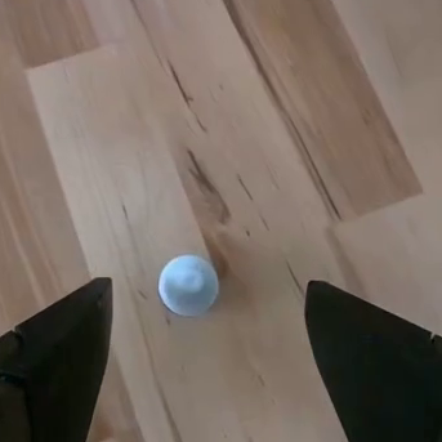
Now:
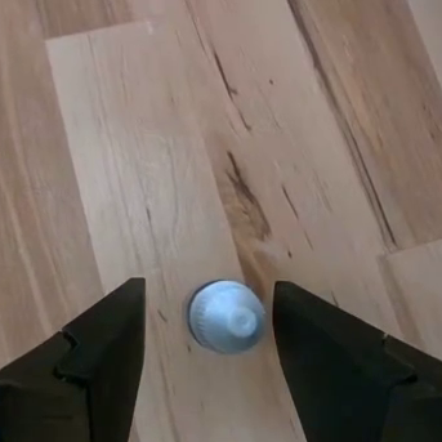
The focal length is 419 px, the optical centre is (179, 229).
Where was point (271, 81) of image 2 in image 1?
[221, 87]
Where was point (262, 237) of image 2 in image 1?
[222, 221]
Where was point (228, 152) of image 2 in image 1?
[188, 151]
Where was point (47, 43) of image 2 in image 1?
[27, 72]
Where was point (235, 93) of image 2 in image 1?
[191, 100]
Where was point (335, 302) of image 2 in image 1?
[290, 270]
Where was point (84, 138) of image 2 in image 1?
[65, 150]
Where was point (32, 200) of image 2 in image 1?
[25, 206]
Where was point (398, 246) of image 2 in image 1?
[342, 218]
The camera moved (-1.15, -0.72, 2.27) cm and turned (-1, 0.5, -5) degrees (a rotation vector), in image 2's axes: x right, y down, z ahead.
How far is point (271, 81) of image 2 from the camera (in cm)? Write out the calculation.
Same point in image 1: (221, 87)
Lens distortion: small
Corrected for the turn = (221, 87) rotated by (1, -0.5, 5) degrees = (230, 83)
Parallax in x = 230 - 271 = -41 px
Pixels from centre = 230 - 179 = 51 px
Depth = (focal length * move right - pixels from centre * move ahead) / parallax = (419 * (-1.15) - 51 * 2.27) / (-41) = (-481.85 - 115.77) / (-41) = -597.62 / (-41) = 14.6 cm
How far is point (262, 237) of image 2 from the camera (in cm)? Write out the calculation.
Same point in image 1: (222, 221)
Lens distortion: small
Corrected for the turn = (222, 221) rotated by (1, -0.5, 5) degrees = (219, 217)
Parallax in x = 219 - 262 = -43 px
Pixels from centre = 219 - 179 = 40 px
Depth = (focal length * move right - pixels from centre * move ahead) / parallax = (419 * (-1.15) - 40 * 2.27) / (-43) = (-481.85 - 90.8) / (-43) = -572.65 / (-43) = 13.3 cm
